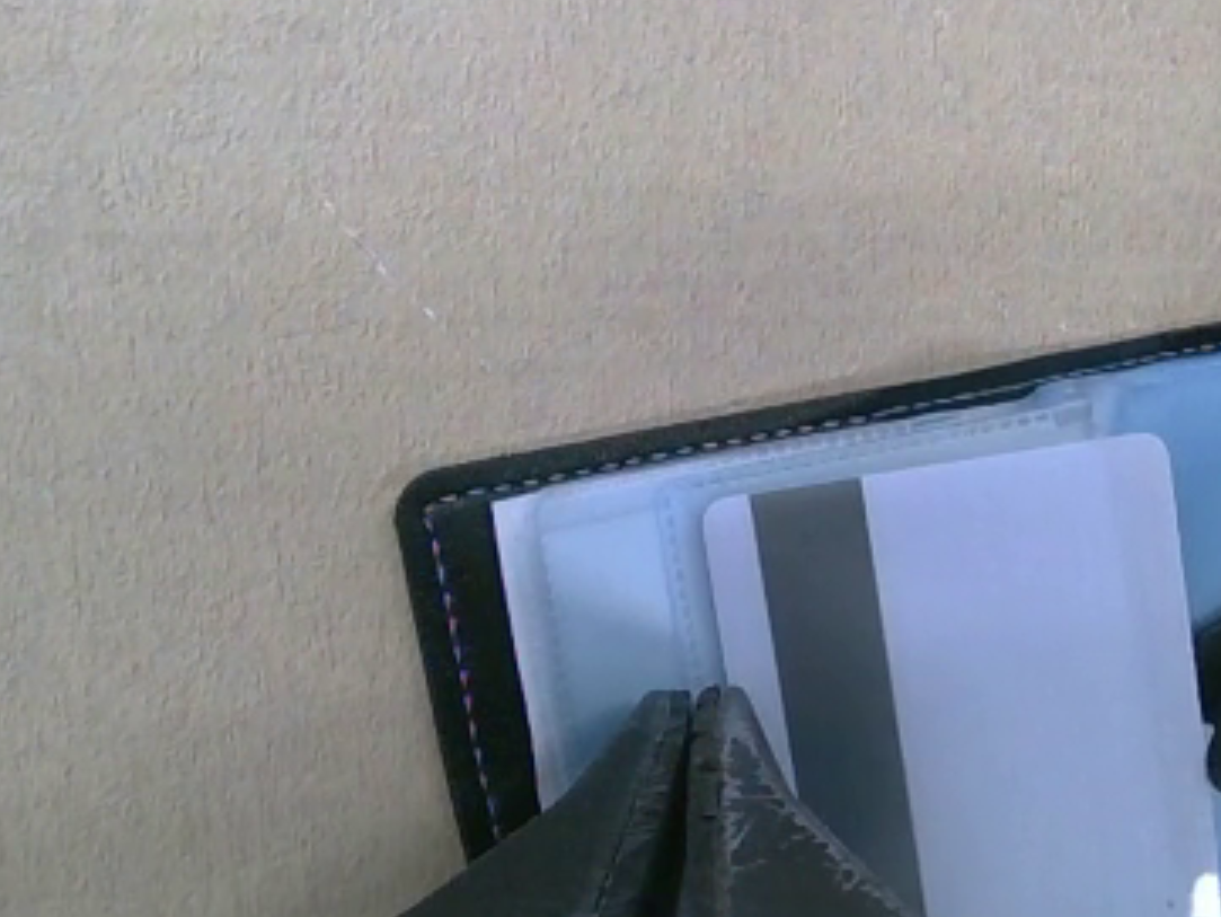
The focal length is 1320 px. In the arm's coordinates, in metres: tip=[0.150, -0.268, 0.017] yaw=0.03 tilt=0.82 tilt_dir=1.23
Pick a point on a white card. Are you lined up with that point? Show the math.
White card: pixel (1016, 691)
Spot straight below the gripper: (666, 704)
Gap right in the picture ~ 0.043 m
Gap up in the picture ~ -0.001 m
Picture right, in the arm's axes = (cos(yaw), sin(yaw)) = (cos(0.03), sin(0.03)) = (1.000, 0.030)
Picture up, in the arm's axes = (-sin(yaw), cos(yaw)) = (-0.030, 1.000)
Move = gap right * picture right + gap up * picture up = 0.043 * (1.000, 0.030) + (-0.001) * (-0.030, 1.000) = (0.043, 0.000) m
New position = tip + move = (0.150, -0.268) + (0.043, 0.000) = (0.193, -0.268) m
Length of the move = sqrt(0.043**2 + 0.000**2) = 0.043 m
Lined up (within 0.02 m)? 0.043 >= 0.02, so no
